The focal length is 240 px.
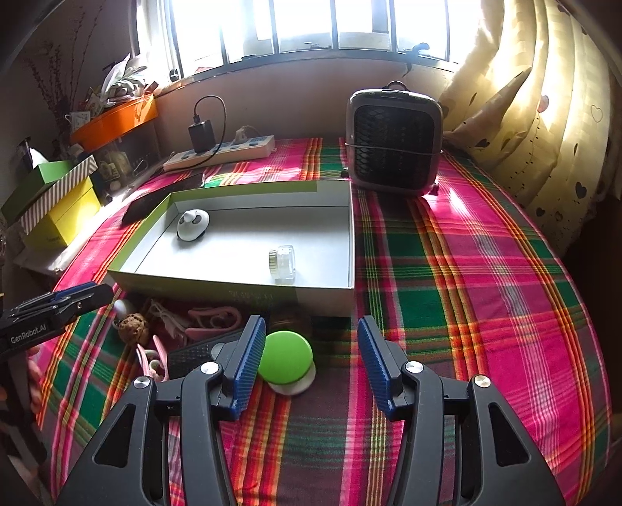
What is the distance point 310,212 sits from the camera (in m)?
0.264

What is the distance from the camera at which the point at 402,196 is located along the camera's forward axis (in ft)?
0.924

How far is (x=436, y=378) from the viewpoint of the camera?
0.221 feet

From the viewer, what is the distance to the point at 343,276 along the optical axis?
19.8 cm

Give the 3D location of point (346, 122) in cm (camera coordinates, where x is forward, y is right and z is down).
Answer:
(25.5, 4.6, -16.9)

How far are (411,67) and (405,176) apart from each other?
1.247 ft

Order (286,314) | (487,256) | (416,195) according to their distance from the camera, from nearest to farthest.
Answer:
(286,314), (487,256), (416,195)

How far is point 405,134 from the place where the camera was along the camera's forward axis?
22.5 centimetres

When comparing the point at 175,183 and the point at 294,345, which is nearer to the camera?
the point at 294,345

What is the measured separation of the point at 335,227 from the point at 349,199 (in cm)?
4.0

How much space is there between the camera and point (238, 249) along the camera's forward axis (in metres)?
0.233

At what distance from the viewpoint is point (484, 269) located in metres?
0.189

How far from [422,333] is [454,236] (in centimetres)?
13.1

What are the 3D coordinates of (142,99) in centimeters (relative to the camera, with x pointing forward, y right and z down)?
(38.9, -42.5, -40.9)

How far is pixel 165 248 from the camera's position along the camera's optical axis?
24.8cm

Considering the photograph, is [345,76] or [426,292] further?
[345,76]

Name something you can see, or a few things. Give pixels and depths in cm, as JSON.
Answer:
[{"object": "black remote", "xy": [194, 356], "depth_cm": 13.3}, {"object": "shallow white box", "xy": [326, 299], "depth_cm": 15.5}, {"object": "brown ball", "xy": [134, 328], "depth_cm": 14.7}, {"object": "white round gadget", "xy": [193, 225], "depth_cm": 24.7}, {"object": "ribbed cap", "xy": [273, 263], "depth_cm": 18.0}, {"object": "small heater", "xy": [395, 140], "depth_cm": 23.4}]

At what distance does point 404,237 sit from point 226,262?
181 mm
